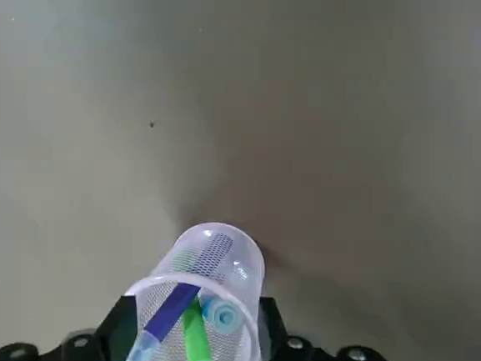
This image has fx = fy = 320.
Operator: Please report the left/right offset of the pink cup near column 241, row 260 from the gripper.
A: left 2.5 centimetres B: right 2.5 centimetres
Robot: B
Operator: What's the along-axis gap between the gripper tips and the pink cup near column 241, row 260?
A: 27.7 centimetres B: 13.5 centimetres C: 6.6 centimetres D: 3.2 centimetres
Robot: C
